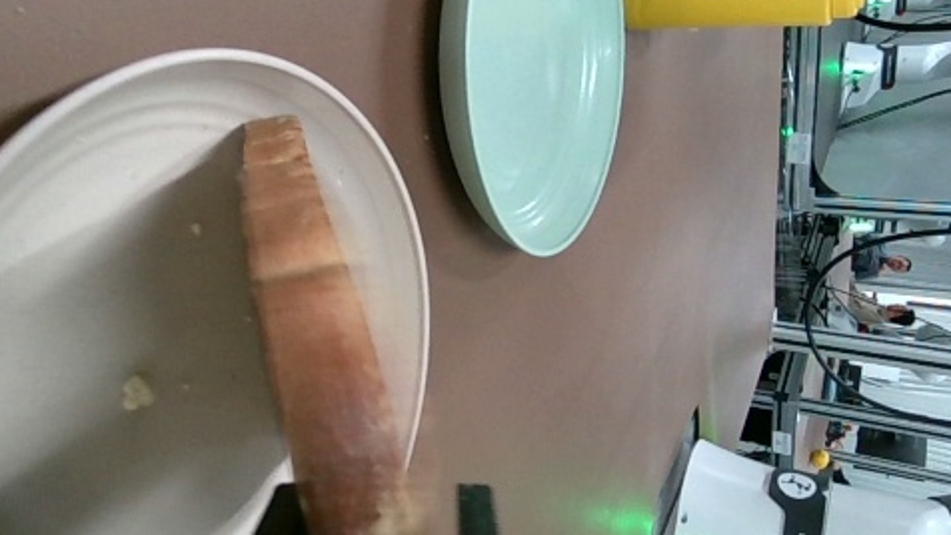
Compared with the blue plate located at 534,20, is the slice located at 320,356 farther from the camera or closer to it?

closer

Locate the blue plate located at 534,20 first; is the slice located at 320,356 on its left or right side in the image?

left

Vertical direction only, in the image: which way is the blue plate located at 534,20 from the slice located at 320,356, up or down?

up

